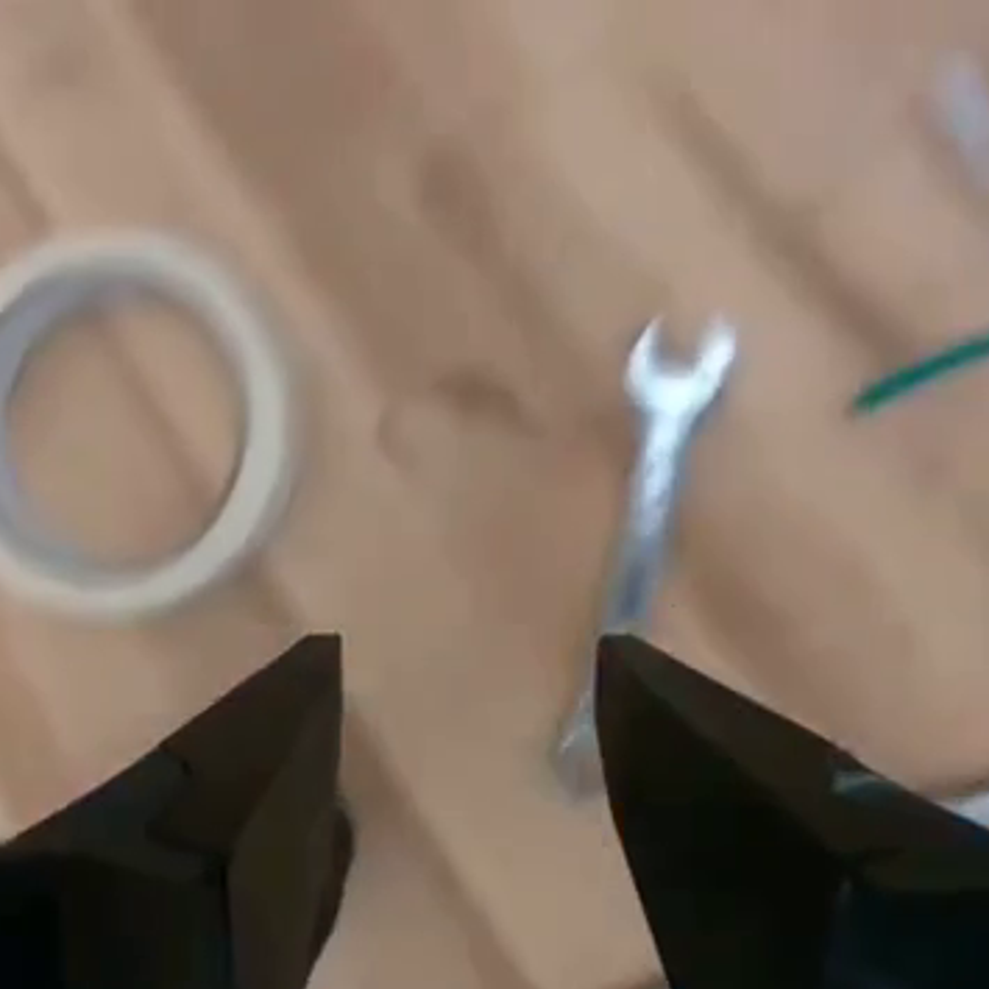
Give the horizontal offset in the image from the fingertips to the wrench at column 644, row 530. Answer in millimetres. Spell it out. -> Right by fifty-five millimetres
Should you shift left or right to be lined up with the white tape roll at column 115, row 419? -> Left
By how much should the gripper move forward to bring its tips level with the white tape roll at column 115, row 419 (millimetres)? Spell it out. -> One hundred forty-eight millimetres
